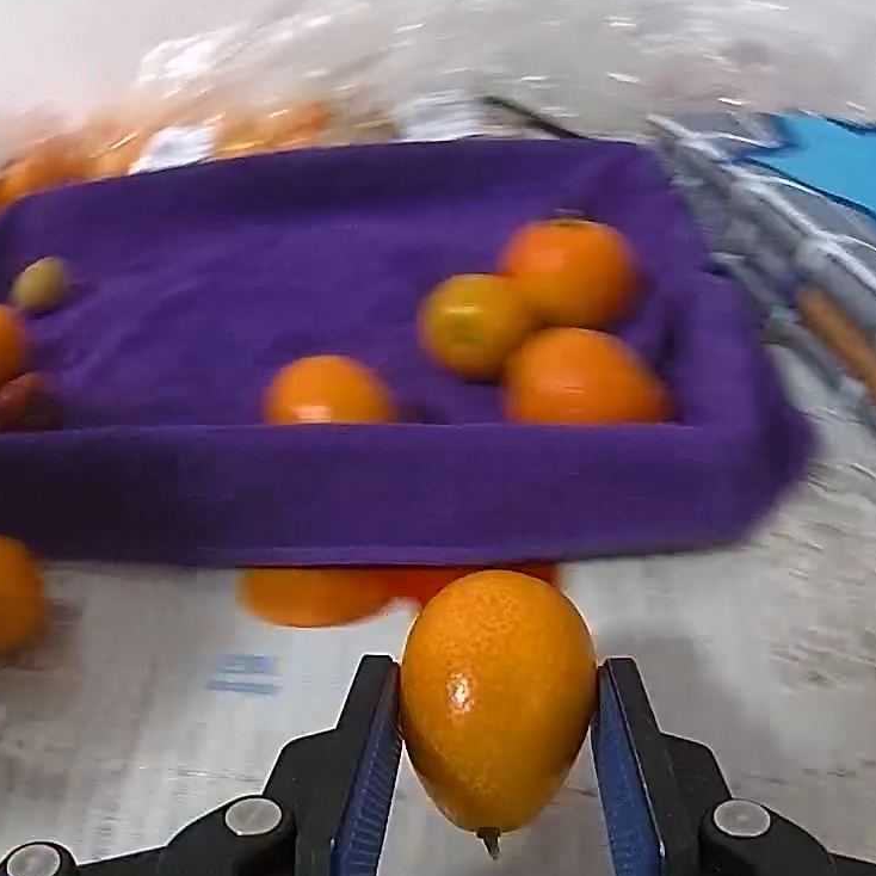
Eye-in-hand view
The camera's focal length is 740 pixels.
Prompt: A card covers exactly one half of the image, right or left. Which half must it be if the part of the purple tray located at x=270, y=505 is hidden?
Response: Left

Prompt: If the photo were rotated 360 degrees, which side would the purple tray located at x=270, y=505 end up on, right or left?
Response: Left

